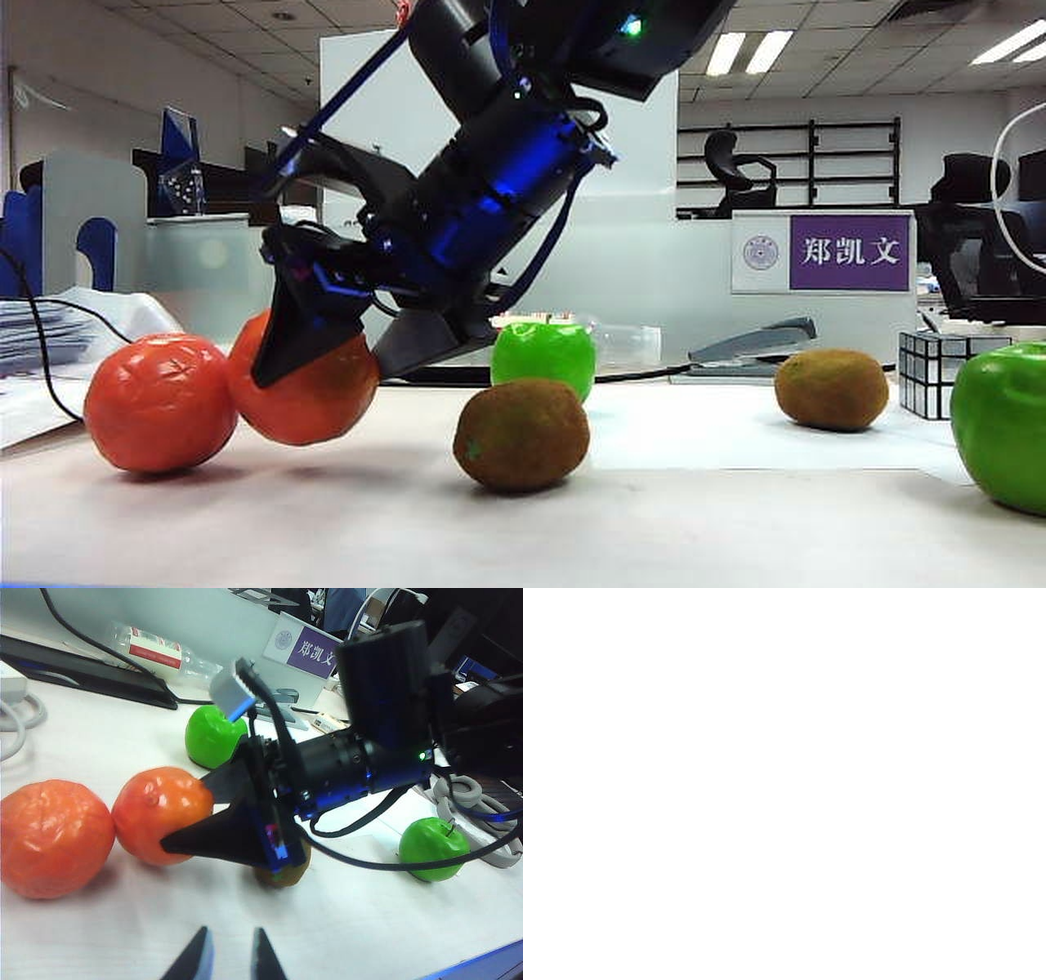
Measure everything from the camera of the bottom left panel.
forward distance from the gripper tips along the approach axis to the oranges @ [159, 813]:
15.2 centimetres
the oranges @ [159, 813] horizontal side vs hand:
Left
